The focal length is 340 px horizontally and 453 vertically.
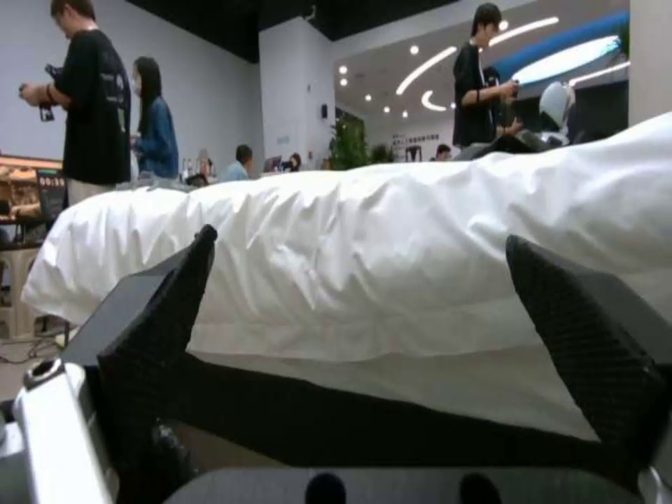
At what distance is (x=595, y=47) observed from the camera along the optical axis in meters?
4.11

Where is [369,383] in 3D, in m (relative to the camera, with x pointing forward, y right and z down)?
(0.453, 0.044, 0.129)

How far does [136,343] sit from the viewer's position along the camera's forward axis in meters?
0.08

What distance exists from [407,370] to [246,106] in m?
5.80

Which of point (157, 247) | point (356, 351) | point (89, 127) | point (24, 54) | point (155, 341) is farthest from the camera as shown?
point (24, 54)

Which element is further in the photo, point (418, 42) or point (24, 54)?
point (418, 42)

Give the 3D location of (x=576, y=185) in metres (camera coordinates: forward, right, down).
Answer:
(0.302, 0.214, -0.045)

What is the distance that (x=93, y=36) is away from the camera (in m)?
1.78

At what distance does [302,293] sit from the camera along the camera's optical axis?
441 millimetres

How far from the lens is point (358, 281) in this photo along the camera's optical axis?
1.290 ft

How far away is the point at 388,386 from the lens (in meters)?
0.44

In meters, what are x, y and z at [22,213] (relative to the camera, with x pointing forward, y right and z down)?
(2.031, -1.889, -0.179)

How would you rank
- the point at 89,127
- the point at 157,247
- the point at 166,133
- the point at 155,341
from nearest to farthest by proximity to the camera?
the point at 155,341, the point at 157,247, the point at 89,127, the point at 166,133

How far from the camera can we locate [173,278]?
0.10 metres

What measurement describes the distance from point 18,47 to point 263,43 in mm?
2838

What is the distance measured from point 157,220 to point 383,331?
447 mm

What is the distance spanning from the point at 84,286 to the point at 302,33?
489.4 centimetres

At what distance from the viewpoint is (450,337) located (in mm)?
351

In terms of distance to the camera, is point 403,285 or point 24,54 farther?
point 24,54

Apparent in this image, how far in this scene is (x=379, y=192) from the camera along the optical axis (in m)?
0.42

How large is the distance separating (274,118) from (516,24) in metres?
3.44

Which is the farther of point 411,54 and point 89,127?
point 411,54

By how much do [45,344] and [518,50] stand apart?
533.1cm
